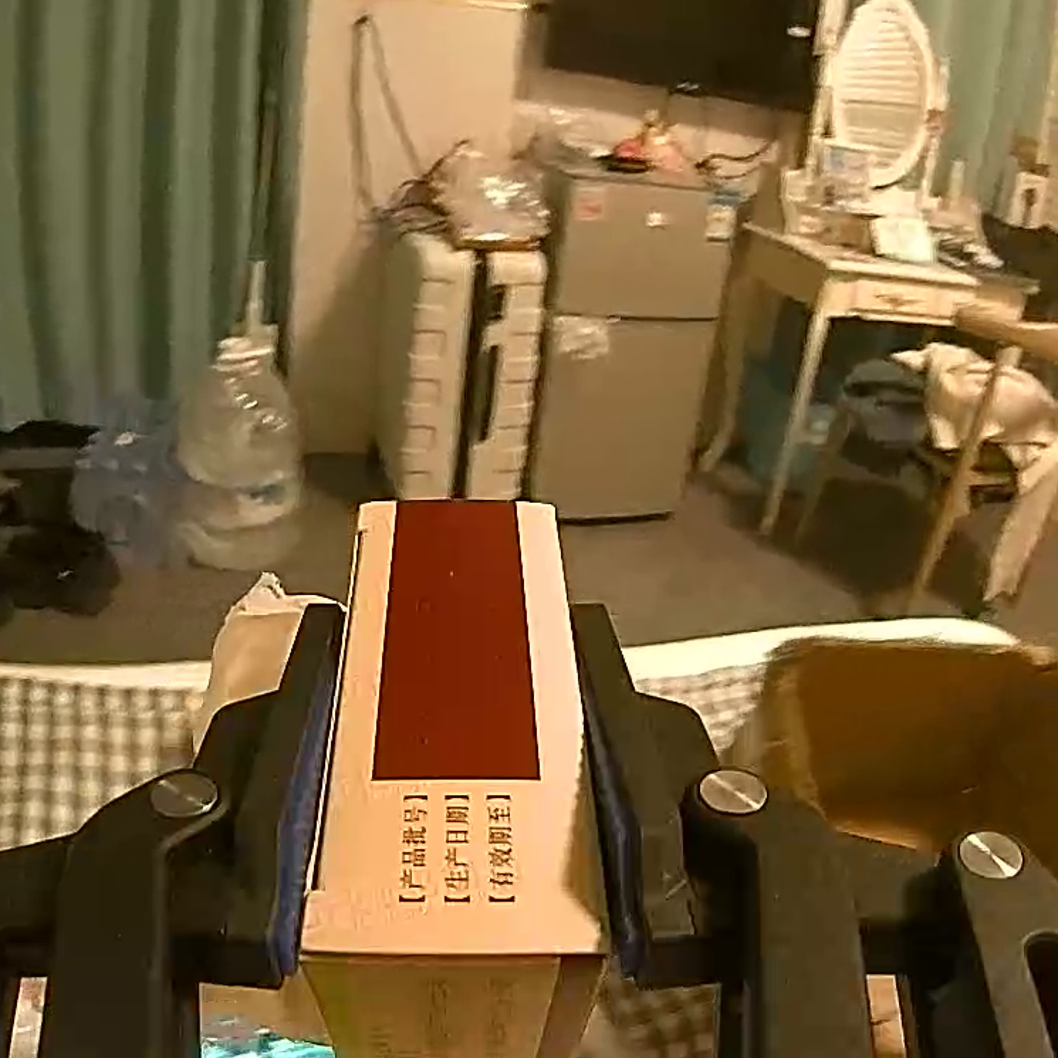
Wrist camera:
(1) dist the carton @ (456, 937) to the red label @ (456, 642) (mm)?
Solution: ~40 millimetres.
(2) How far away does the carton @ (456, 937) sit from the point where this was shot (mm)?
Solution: ~71 millimetres.
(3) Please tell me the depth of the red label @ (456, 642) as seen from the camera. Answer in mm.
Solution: ~105 millimetres.
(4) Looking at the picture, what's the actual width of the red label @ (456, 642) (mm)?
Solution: ~18 millimetres.
